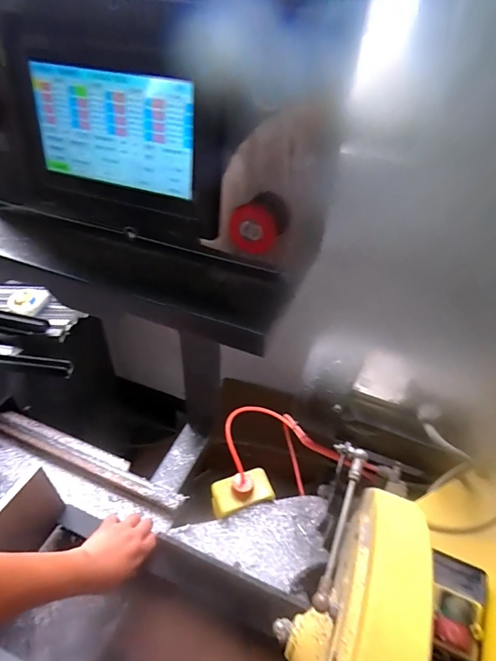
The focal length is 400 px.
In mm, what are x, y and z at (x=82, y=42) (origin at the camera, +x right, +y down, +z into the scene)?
(-148, -257, 353)

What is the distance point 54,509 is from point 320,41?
2.318 feet

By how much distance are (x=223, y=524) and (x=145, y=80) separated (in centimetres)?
62.6

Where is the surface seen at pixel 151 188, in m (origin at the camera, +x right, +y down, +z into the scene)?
(-0.087, -0.128, 0.356)

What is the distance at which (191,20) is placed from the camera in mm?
303

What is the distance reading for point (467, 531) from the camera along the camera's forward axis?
1.383 feet

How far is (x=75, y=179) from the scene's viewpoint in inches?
14.88

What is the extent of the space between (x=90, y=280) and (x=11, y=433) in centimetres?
58.1

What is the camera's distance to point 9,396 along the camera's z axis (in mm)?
798

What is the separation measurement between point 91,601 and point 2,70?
2.266 feet

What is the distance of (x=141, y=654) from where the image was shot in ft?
1.785

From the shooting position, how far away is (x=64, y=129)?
362 mm

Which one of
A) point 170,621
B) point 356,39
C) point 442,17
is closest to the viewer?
point 356,39

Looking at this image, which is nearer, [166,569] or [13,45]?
[13,45]

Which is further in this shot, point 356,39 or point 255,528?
point 255,528

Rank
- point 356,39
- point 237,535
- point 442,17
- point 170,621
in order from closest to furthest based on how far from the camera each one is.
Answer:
point 356,39 → point 170,621 → point 237,535 → point 442,17

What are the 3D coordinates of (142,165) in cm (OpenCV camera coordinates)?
(-9.4, -14.7, 35.1)

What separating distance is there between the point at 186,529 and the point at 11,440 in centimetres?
39.7

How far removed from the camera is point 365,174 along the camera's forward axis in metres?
0.941

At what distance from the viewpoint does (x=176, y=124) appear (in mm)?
318

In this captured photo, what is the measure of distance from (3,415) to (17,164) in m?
0.576

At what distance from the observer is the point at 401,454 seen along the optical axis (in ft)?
1.693

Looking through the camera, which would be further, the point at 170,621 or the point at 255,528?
the point at 255,528
